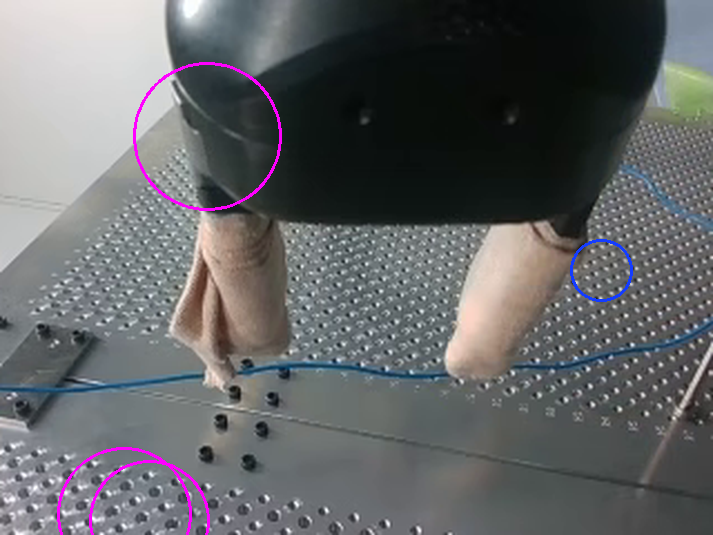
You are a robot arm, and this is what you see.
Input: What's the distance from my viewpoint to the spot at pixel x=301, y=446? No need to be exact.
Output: Depth: 47 centimetres.
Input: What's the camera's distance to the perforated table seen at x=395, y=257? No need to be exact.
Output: I'd estimate 67 centimetres.
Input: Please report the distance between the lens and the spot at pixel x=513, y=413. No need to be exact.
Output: The camera is 51 centimetres from the spot at pixel x=513, y=413.
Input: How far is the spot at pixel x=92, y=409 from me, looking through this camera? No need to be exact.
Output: Somewhere near 49 centimetres.
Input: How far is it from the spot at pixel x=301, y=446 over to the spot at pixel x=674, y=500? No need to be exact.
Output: Around 25 centimetres.
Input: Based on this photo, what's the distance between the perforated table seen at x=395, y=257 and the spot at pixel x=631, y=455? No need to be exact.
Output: Roughly 28 centimetres.
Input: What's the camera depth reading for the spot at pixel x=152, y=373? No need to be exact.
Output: Roughly 52 centimetres from the viewpoint.
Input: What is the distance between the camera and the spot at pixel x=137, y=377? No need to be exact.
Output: Close to 52 centimetres.
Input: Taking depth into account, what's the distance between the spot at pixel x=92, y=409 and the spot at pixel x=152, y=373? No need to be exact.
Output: About 5 centimetres apart.
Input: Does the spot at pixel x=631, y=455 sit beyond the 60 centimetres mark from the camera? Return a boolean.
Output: False
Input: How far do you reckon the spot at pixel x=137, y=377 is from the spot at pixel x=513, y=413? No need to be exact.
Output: 29 centimetres
